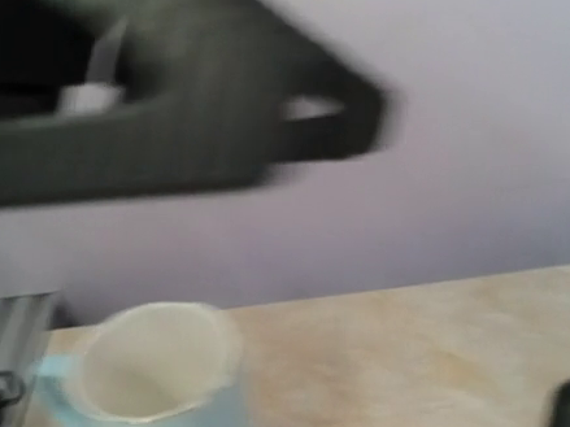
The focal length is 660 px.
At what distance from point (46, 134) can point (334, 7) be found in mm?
397

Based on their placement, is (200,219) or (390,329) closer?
(390,329)

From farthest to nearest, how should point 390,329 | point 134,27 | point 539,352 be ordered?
point 390,329, point 539,352, point 134,27

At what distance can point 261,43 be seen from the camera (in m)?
0.063

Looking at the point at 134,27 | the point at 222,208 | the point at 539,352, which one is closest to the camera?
the point at 134,27

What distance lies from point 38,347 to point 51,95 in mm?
381

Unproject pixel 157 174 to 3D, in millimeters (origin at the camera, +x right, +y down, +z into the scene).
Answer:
(-13, -4, 66)

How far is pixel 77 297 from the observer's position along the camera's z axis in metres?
0.559

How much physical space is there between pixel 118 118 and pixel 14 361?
474 millimetres

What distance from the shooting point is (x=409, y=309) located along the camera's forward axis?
477 mm

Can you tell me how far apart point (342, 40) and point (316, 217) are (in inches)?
5.62

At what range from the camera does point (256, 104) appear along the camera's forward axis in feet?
0.210

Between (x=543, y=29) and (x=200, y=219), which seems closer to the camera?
(x=543, y=29)

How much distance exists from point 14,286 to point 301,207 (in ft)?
0.855

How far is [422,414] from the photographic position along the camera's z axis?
394mm

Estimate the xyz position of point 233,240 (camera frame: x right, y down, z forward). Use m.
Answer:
(-0.042, 0.022, 0.531)

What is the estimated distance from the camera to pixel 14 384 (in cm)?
45.7

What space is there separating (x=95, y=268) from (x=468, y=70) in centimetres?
33.6

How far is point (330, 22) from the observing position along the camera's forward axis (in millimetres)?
442

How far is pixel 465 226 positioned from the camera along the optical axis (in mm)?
532

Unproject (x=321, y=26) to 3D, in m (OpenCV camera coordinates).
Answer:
(0.025, -0.127, 0.444)

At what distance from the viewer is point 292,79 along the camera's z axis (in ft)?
0.208

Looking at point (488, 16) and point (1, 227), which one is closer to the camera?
point (488, 16)
